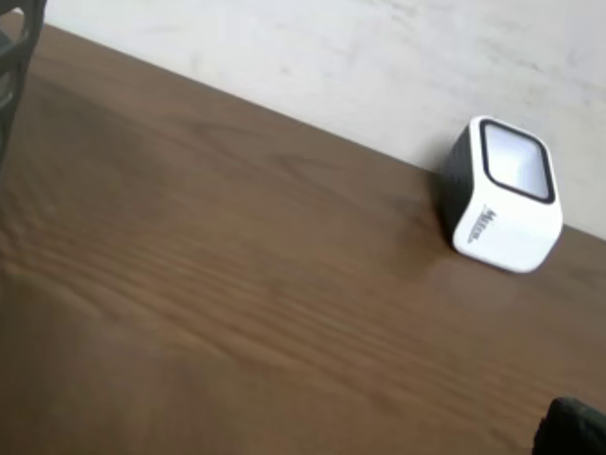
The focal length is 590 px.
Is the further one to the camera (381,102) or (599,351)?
(381,102)

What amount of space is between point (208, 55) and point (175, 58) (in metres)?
0.03

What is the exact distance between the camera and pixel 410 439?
1.109ft

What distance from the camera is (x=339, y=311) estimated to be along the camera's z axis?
40.0cm

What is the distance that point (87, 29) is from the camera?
1.888 feet

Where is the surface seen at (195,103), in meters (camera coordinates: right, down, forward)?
(-0.104, -0.119, 0.556)

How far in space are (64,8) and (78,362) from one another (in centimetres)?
42.0

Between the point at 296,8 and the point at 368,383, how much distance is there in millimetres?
369

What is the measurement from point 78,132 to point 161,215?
0.11 metres

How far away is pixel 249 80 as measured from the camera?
1.972ft

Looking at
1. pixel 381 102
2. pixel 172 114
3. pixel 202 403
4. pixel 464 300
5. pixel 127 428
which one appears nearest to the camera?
pixel 127 428

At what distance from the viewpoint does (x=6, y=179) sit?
36.5 cm

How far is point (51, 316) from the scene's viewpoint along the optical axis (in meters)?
0.30

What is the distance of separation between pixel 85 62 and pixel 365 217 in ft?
0.97

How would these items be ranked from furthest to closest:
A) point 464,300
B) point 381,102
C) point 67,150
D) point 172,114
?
point 381,102, point 172,114, point 464,300, point 67,150

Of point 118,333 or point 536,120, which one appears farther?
point 536,120

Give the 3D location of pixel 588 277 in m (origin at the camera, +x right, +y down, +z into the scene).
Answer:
(0.278, 0.049, 0.599)

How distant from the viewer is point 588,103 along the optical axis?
1.995 feet

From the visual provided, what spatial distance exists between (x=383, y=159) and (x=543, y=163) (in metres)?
0.15

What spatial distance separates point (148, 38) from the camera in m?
0.58

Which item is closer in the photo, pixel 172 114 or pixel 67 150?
pixel 67 150

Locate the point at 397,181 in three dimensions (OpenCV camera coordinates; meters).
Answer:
(0.093, -0.046, 0.597)

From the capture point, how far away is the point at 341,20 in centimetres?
56.7
